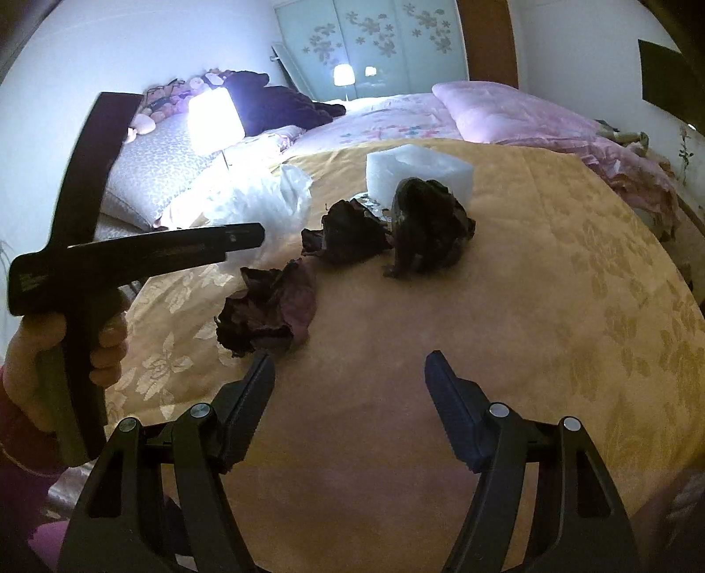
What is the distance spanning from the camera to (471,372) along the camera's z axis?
0.418 ft

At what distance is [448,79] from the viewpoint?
2430mm

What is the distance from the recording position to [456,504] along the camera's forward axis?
0.276 feet

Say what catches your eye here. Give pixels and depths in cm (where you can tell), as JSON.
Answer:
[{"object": "cloth", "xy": [550, 308], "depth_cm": 14.0}, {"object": "dark crumpled wrapper", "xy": [269, 313], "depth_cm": 15.2}, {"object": "foam block", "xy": [419, 174]}, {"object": "black bag", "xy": [432, 229], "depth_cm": 15.4}]

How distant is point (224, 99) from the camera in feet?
1.869

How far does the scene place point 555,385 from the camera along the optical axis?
0.108 m

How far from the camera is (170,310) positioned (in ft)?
0.678

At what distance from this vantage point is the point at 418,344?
5.73 inches

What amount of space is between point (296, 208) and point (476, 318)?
0.477ft

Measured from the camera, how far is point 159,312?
0.208 m

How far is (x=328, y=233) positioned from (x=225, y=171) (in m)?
1.025

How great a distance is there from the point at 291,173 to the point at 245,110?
144.1cm

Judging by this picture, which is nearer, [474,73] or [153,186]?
[153,186]

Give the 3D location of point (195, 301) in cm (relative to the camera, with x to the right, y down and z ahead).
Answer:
(-13.4, 1.0, 20.7)

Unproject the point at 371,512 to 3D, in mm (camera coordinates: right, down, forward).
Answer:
(9, 98, 90)

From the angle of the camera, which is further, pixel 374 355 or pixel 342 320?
pixel 342 320

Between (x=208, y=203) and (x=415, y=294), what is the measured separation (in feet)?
0.548
